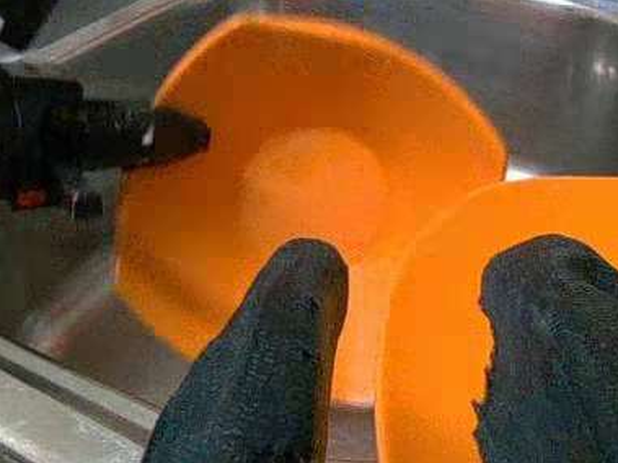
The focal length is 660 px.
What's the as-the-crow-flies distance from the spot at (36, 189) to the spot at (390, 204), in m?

approximately 0.17 metres

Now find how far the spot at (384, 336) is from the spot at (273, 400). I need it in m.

approximately 0.11 metres

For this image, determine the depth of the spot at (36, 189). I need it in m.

approximately 0.28 metres

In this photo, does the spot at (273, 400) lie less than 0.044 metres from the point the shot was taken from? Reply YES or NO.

NO

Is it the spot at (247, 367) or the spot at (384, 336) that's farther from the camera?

the spot at (384, 336)

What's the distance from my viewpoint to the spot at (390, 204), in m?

approximately 0.35 metres

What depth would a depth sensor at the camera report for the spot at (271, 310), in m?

approximately 0.08 metres

